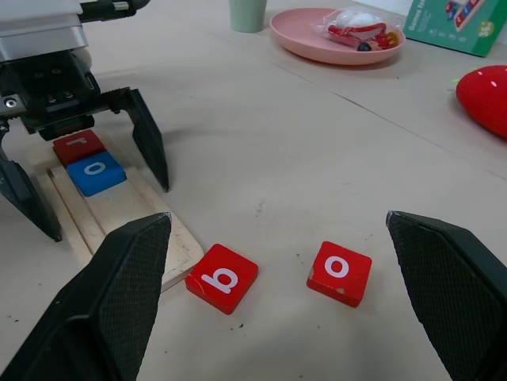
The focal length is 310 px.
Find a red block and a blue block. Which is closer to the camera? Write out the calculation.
Red block: at (223, 277), depth ≈ 16.8 cm
Blue block: at (97, 172), depth ≈ 21.9 cm
Comparison: 16.8 < 21.9
Closer to the camera: red block
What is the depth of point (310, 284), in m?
0.172
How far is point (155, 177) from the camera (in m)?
0.228
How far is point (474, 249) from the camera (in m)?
0.069
